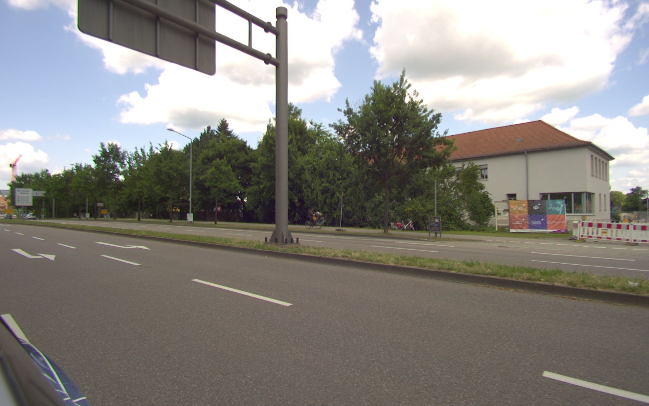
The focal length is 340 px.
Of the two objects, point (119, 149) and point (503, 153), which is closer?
point (503, 153)

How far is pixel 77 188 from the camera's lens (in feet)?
193

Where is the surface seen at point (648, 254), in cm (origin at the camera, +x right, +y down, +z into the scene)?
(1208, 189, 1240)

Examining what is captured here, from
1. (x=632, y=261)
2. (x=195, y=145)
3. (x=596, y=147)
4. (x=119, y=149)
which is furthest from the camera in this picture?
(x=195, y=145)

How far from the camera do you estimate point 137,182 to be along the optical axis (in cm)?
4707

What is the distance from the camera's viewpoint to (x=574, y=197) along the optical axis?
124 ft

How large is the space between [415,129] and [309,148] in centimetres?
1984

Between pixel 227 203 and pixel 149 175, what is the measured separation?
970cm

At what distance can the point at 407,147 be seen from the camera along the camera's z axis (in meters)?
19.2

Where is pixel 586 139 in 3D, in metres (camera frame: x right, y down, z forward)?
(25.84, -5.83, 32.59)

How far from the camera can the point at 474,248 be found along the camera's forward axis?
13897 mm

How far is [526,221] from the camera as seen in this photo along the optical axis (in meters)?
26.4

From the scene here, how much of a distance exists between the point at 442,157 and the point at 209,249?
14555mm

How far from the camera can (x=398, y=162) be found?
22552mm

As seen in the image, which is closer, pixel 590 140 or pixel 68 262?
pixel 68 262

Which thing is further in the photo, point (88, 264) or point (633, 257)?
point (633, 257)

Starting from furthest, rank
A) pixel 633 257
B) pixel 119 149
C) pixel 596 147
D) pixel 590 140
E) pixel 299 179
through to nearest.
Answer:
pixel 119 149 → pixel 596 147 → pixel 590 140 → pixel 299 179 → pixel 633 257

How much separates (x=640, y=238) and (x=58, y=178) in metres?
92.6

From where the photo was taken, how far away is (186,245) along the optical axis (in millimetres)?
13141

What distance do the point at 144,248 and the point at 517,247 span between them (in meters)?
15.4

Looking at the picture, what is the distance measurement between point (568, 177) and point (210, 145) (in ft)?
153

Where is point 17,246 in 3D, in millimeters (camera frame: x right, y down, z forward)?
(-12830, 1818, 14311)

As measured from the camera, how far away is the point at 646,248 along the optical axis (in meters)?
14.6
